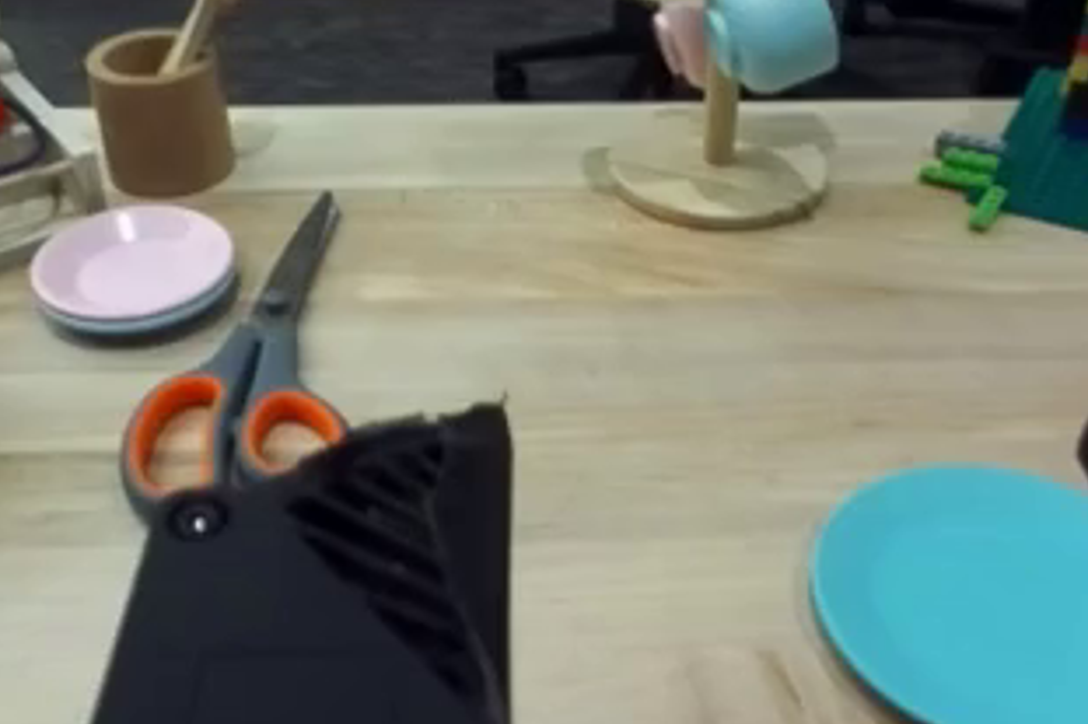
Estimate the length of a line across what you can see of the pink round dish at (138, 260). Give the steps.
Actual size ≈ 7.9 cm
Edges: (33, 264), (232, 264)
Size in the image = 232 − 33 = 199 px
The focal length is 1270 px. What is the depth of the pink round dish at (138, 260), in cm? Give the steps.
Depth = focal length × actual size ÷ size in the image = 1270 × 7.9 ÷ 199 = 50.4 cm
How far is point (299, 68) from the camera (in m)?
2.762
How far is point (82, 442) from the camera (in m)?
0.451
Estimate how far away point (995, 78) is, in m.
1.675
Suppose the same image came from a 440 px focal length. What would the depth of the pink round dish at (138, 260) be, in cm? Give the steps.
Depth = focal length × actual size ÷ size in the image = 440 × 7.9 ÷ 199 = 17.5 cm
